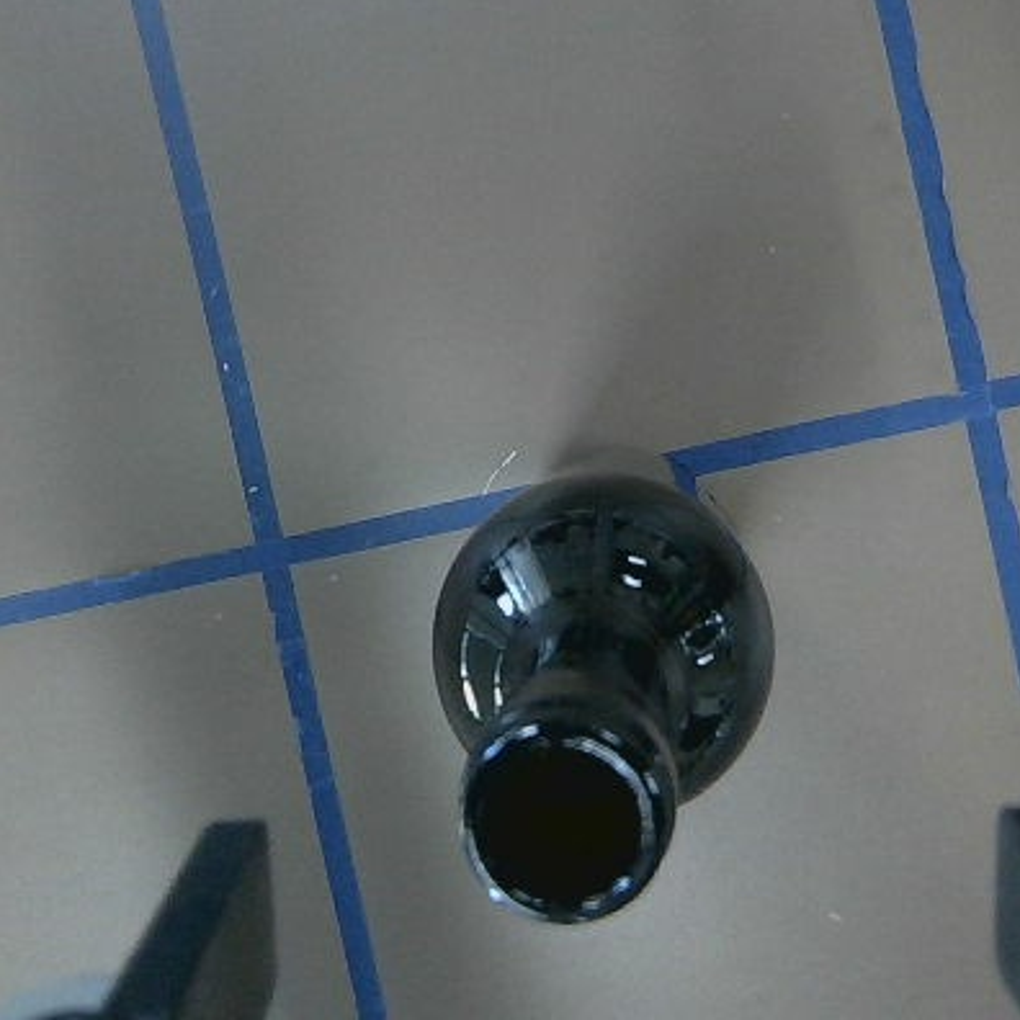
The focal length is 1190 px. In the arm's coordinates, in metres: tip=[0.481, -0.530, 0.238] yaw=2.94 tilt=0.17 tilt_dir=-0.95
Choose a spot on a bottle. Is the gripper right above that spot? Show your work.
Bottle: at (647, 634)
Spot straight below the gripper: (626, 841)
Offset right in the picture ≈ 0.001 m
Offset up in the picture ≈ 0.016 m
Picture right, in the arm's axes = (cos(yaw), sin(yaw)) = (cos(2.94), sin(2.94)) = (-0.980, 0.200)
Picture up, in the arm's axes = (-sin(yaw), cos(yaw)) = (-0.200, -0.980)
Move = offset right × picture right + offset up × picture up = 0.001 × (-0.980, 0.200) + 0.016 × (-0.200, -0.980) = (-0.004, -0.015) m
New position = tip + move = (0.481, -0.530) + (-0.004, -0.015) = (0.477, -0.545) m
Distance to move = √((-0.004)² + (-0.015)²) = 0.016 m
Lined up (within 0.02 m)? 0.016 < 0.02, so yes
